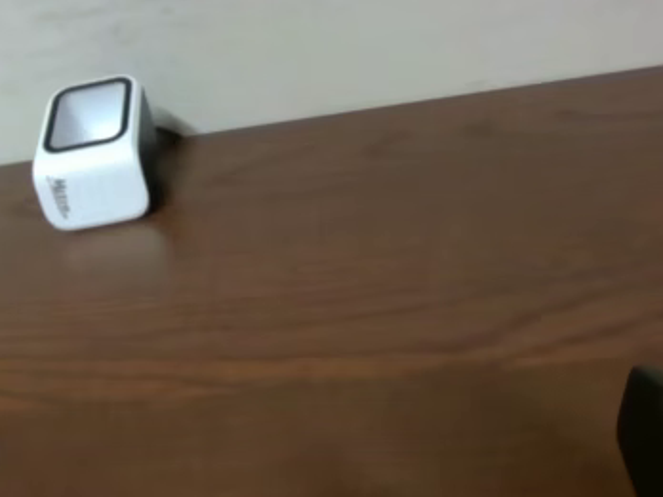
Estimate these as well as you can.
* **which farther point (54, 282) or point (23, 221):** Point (23, 221)
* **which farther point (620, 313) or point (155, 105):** Point (155, 105)
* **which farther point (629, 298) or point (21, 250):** Point (21, 250)
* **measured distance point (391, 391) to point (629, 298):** 14.3 centimetres
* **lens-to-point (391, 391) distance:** 31.8 centimetres
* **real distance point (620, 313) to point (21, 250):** 42.2 centimetres
